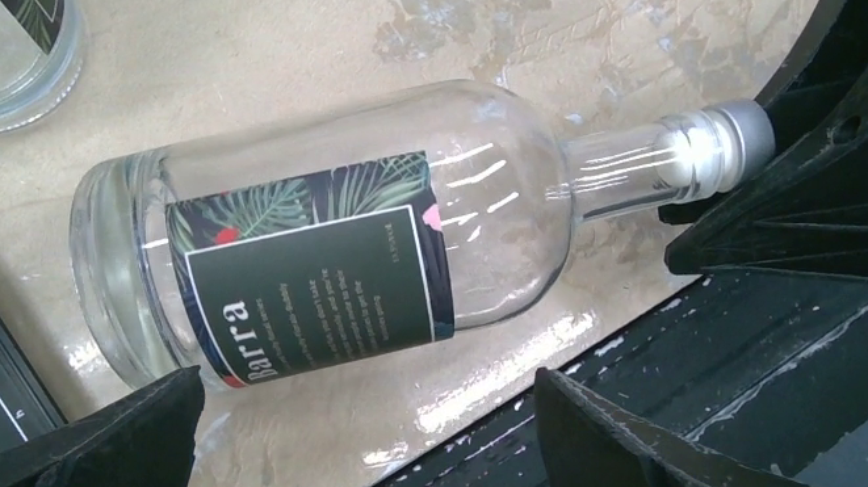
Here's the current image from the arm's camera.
Could you work out how far sideways the hand needs to shift to line up with the bottle located at x=293, y=247, in cm?
Left: 2.0 centimeters
Quick check: fingertips to the bottle located at x=293, y=247, along the approach axis, how far?
a. 2.8 centimeters
b. 4.8 centimeters
a.
